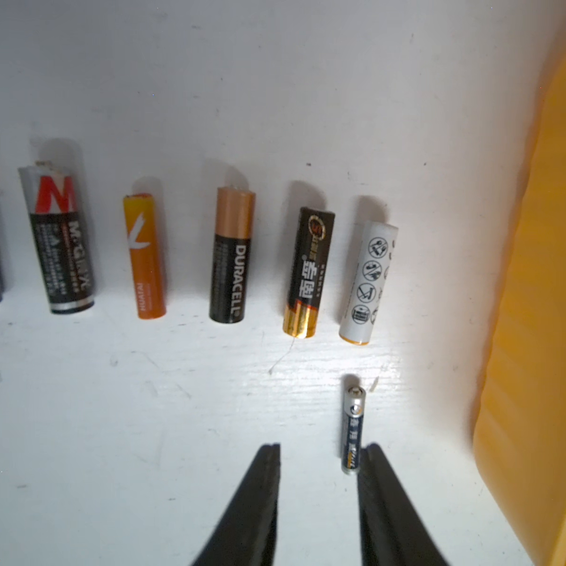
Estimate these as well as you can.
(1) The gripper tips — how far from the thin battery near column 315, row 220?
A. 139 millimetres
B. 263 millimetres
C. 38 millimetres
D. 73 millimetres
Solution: D
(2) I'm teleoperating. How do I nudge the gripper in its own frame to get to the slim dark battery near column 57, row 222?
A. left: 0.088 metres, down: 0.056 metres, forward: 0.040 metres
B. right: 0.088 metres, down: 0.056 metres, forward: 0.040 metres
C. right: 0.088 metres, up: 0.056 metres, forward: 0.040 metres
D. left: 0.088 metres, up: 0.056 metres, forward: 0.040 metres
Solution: D
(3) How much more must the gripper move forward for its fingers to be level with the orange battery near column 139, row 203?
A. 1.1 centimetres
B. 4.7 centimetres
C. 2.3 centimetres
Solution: B
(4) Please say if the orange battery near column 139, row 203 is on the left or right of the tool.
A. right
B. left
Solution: B
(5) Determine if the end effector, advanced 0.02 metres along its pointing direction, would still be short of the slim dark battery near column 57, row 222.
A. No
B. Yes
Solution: B
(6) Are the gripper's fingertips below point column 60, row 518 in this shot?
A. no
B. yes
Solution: A
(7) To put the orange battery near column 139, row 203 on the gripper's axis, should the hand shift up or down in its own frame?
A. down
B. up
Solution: B
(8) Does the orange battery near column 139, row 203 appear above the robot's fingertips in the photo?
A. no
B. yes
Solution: B
